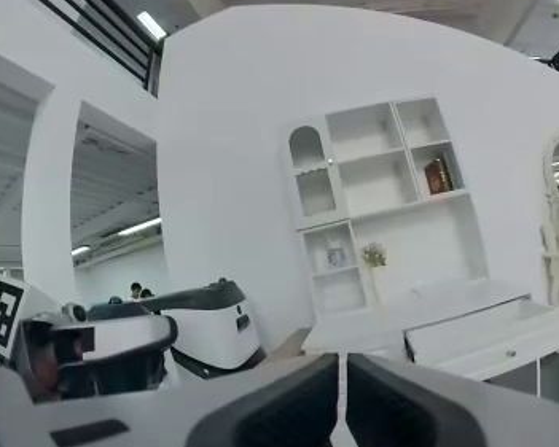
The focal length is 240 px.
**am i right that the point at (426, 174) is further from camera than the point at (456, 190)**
yep

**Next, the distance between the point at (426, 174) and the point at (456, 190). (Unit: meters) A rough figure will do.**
0.3

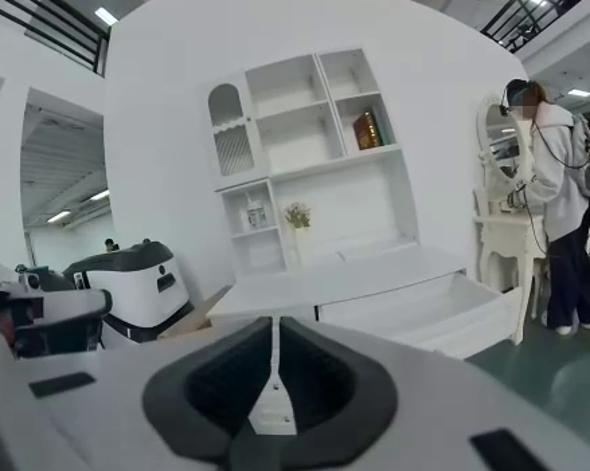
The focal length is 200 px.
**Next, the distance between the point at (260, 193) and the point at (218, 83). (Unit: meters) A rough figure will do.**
0.7

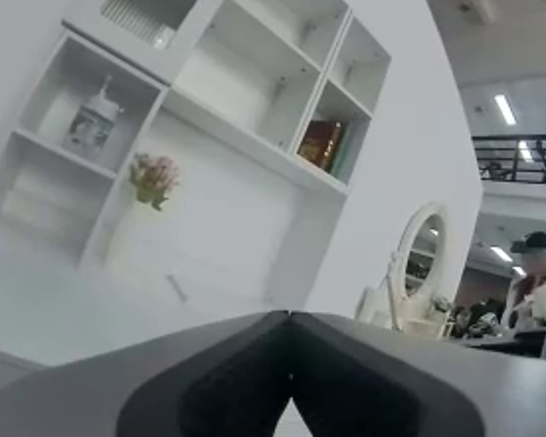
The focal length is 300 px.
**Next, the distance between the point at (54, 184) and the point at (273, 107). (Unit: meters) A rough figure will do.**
0.8

